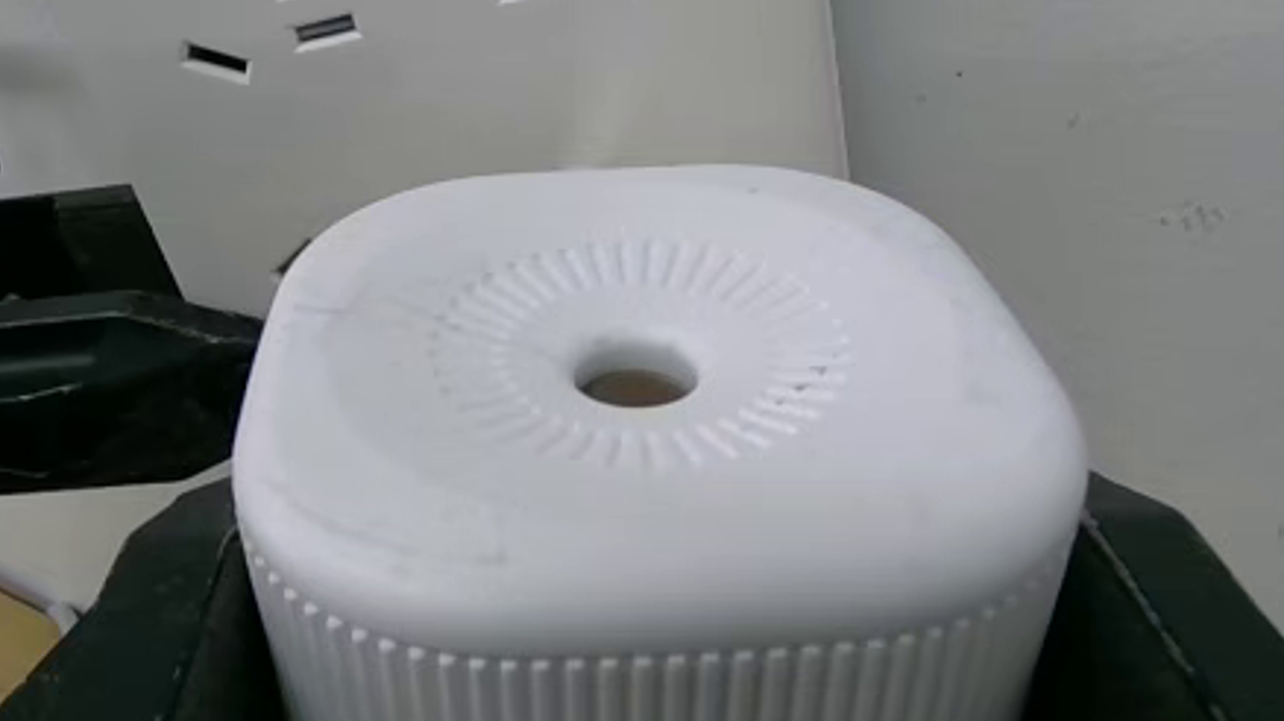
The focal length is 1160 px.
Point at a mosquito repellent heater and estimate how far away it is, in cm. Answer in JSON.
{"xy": [643, 514], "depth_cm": 6.6}
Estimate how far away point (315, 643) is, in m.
0.069
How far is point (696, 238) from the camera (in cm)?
9.5
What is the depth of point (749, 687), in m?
0.065
